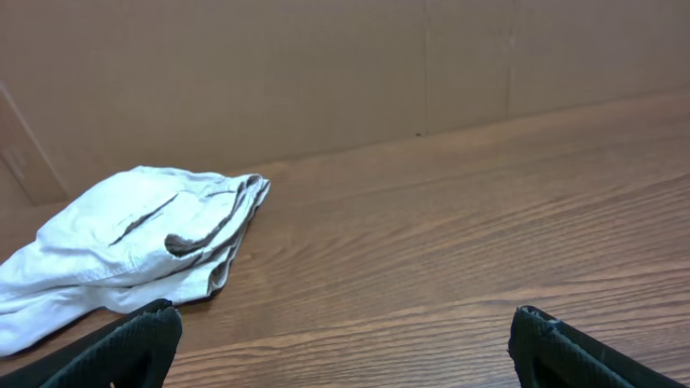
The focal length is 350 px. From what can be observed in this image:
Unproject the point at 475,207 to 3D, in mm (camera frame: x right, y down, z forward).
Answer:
(152, 15, 412)

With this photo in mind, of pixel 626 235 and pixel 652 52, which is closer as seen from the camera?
pixel 626 235

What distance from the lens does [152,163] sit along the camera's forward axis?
2.041 feet

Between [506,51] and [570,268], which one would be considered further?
[506,51]

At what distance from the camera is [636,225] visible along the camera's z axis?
345 millimetres

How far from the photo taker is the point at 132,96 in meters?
0.565

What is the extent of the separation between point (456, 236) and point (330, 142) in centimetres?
31.9

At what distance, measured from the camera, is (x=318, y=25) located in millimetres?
530

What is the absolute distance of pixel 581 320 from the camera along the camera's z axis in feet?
0.873

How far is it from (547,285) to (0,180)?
33.48 inches

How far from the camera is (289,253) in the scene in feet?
1.283

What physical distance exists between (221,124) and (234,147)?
1.73 inches

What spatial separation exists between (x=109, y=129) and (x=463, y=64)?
605 millimetres

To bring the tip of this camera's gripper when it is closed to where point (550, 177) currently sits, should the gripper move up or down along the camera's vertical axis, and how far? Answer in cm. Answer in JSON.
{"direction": "up", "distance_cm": 5.6}

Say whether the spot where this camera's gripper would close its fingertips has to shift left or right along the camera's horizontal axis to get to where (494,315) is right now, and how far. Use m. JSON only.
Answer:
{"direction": "right", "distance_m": 0.121}

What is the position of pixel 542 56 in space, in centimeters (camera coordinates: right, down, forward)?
(32.8, -23.2, 58.1)

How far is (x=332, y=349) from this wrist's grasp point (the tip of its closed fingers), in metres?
0.204

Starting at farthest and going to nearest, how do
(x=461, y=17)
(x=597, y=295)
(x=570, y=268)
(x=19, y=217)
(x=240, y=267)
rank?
(x=19, y=217)
(x=461, y=17)
(x=240, y=267)
(x=570, y=268)
(x=597, y=295)

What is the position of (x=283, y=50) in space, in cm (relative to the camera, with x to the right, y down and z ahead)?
(-10.0, -22.6, 54.3)

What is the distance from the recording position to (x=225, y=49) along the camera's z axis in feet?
1.764

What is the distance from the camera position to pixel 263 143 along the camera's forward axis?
0.615m

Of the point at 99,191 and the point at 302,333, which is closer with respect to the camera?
the point at 302,333

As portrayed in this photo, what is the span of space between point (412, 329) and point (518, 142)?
38.2 cm

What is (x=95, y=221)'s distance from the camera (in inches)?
16.37

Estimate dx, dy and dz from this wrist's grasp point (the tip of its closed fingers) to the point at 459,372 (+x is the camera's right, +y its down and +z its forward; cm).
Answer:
(8.1, 9.2, 15.2)

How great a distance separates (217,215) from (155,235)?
0.070 meters

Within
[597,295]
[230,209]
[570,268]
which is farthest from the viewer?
[230,209]
